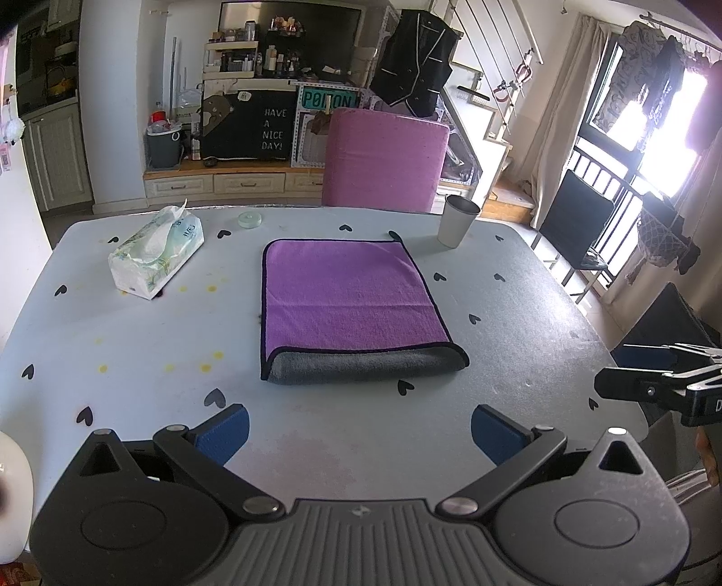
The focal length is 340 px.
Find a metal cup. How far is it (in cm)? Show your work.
Pixel: (456, 221)
Opposite edges: (442, 212), (468, 230)
Span in the image = √((468 - 442)² + (230 - 212)²) = 32 px
Actual span ≈ 6.8 cm
Depth = focal length · actual span / span in the image = 340 · 6.8 / 32 = 72.2 cm
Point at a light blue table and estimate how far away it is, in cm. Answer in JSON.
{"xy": [136, 342], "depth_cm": 42.0}
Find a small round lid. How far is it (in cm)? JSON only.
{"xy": [249, 219], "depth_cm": 65.1}
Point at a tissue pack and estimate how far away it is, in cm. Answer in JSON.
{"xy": [155, 256], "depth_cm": 46.1}
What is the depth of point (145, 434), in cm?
33.9
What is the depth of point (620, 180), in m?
1.94
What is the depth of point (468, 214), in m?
0.66
